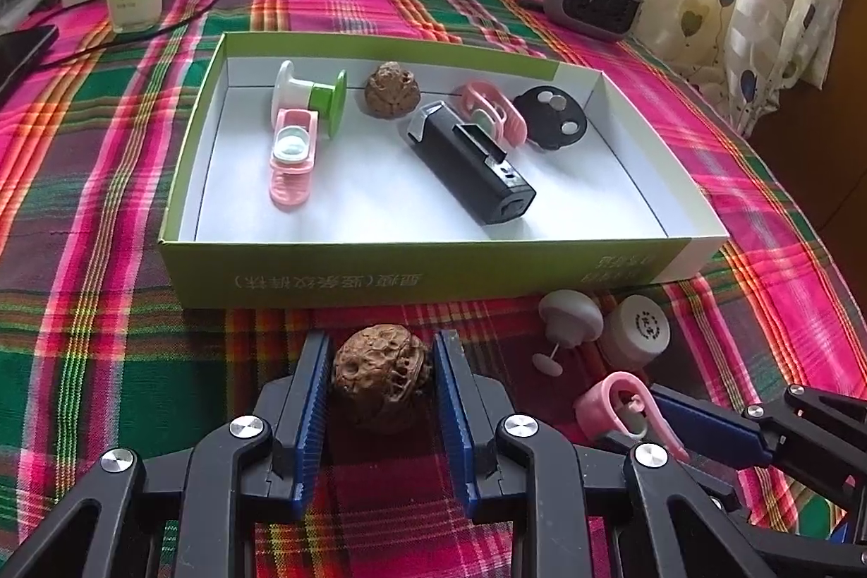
Is the walnut at column 381, row 375 thinner than 4 centimetres across? Yes or no?

Yes

quick one: in the image, would the green box at column 417, row 279 go down or up to get to the walnut at column 381, row 375?

Down

